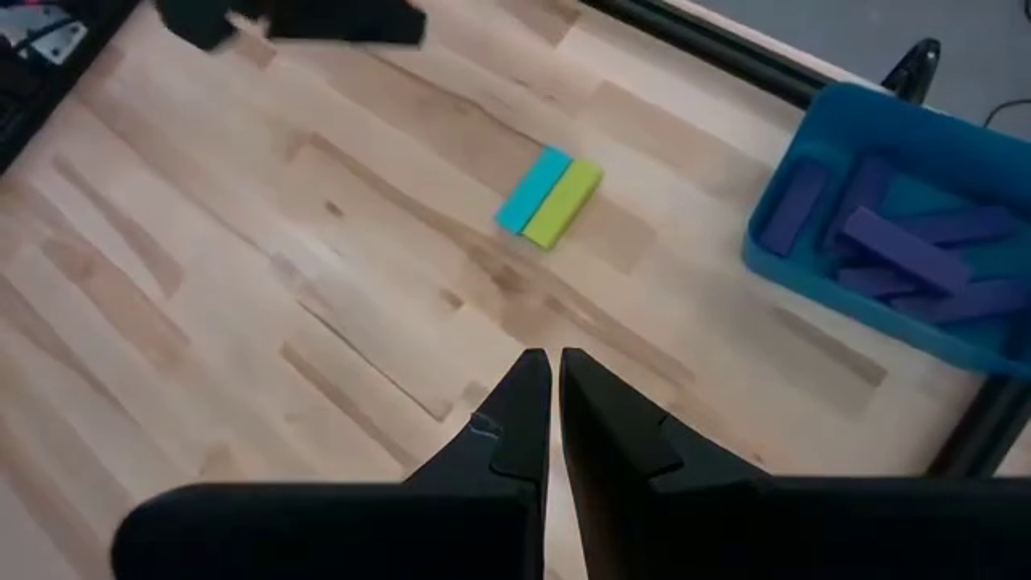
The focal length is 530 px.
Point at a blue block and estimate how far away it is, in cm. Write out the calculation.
Location: (532, 192)
Opposite edges: (504, 229), (560, 152)
Apparent span = sqrt((560 - 504)^2 + (229 - 152)^2) = 95 px
Actual span: about 7.6 cm
Depth = focal length * actual span / apparent span = 530 * 7.6 / 95 = 42.4 cm
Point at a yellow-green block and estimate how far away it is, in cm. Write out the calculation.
Location: (574, 187)
Opposite edges: (535, 242), (593, 163)
Apparent span = sqrt((593 - 535)^2 + (242 - 163)^2) = 98 px
Actual span: about 7.8 cm
Depth = focal length * actual span / apparent span = 530 * 7.8 / 98 = 42.2 cm
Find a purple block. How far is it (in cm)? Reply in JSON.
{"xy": [904, 250], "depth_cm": 33.9}
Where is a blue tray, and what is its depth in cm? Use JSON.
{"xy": [960, 163], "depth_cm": 33.6}
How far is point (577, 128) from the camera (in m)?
0.44
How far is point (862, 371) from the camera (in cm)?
35.3
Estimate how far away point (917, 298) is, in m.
0.34
